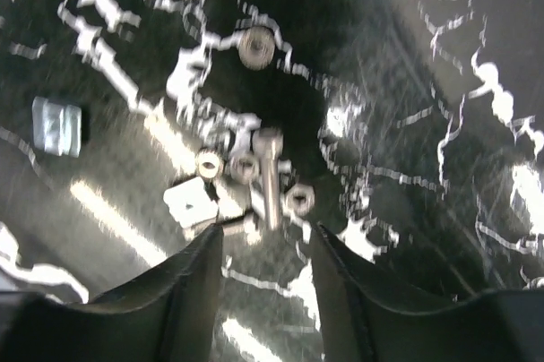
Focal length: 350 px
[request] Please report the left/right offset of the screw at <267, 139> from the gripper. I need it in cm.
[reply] right: 0.1cm
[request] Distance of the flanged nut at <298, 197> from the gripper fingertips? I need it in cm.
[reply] 3.0cm
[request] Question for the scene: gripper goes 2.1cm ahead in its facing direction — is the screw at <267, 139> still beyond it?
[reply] yes
